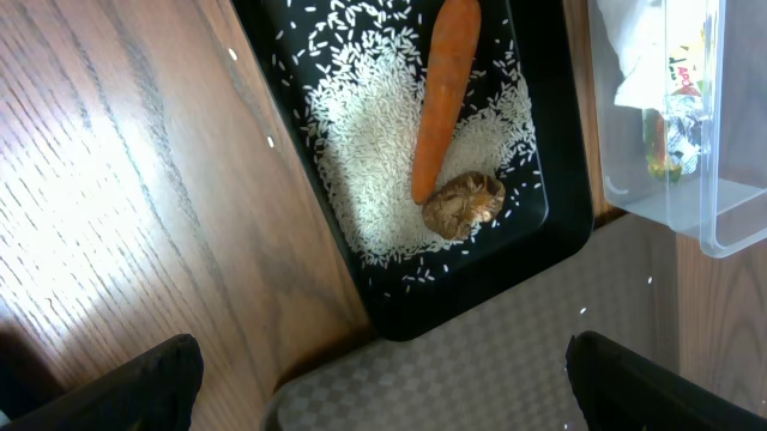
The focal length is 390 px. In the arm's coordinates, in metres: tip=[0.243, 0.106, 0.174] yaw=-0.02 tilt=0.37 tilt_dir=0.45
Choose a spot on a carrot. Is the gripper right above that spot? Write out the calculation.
Carrot: at (459, 18)
Going straight down, the gripper lands at: (295, 191)
Error right in the picture: about 0.100 m
Error up in the picture: about 0.108 m
Picture right, in the arm's axes = (cos(yaw), sin(yaw)) = (cos(-0.02), sin(-0.02)) = (1.000, -0.020)
Picture up, in the arm's axes = (-sin(yaw), cos(yaw)) = (0.020, 1.000)
Move = error right * picture right + error up * picture up = 0.100 * (1.000, -0.020) + 0.108 * (0.020, 1.000) = (0.102, 0.106) m
New position = tip + move = (0.243, 0.106) + (0.102, 0.106) = (0.345, 0.212) m
Distance to move = sqrt(0.102^2 + 0.106^2) = 0.147 m
Lined up (within 0.02 m)? 0.147 >= 0.02, so no
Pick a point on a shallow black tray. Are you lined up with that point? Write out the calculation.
Shallow black tray: at (544, 234)
Going straight down, the gripper lands at: (295, 191)
Error right in the picture: about 0.203 m
Error up in the picture: about -0.048 m
Picture right, in the arm's axes = (cos(yaw), sin(yaw)) = (cos(-0.02), sin(-0.02)) = (1.000, -0.020)
Picture up, in the arm's axes = (-sin(yaw), cos(yaw)) = (0.020, 1.000)
Move = error right * picture right + error up * picture up = 0.203 * (1.000, -0.020) + (-0.048) * (0.020, 1.000) = (0.202, -0.052) m
New position = tip + move = (0.243, 0.106) + (0.202, -0.052) = (0.445, 0.054) m
Distance to move = sqrt(0.202^2 + (-0.052)^2) = 0.209 m
Lined up (within 0.02 m)? 0.209 >= 0.02, so no
